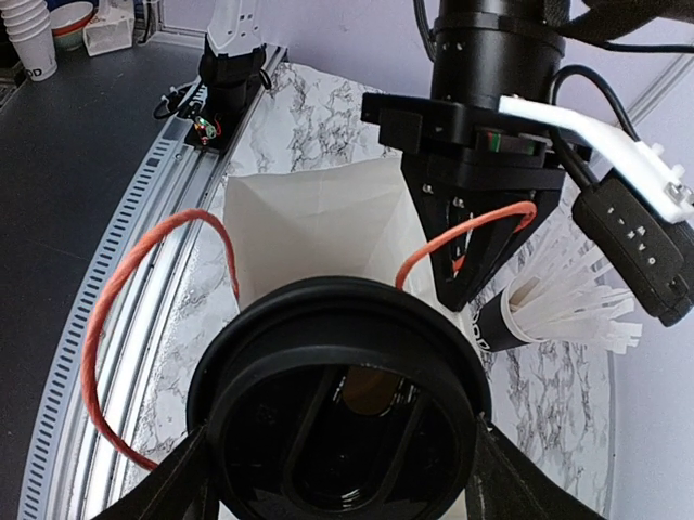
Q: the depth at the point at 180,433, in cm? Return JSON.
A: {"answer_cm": 35}
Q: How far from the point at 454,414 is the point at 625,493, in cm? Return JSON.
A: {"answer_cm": 67}
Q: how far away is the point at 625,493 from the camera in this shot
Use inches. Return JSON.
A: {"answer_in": 16}
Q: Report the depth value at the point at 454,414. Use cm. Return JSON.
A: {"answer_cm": 8}
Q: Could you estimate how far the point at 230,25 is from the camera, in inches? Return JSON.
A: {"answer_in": 15}
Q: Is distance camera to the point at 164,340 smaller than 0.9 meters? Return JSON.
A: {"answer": true}
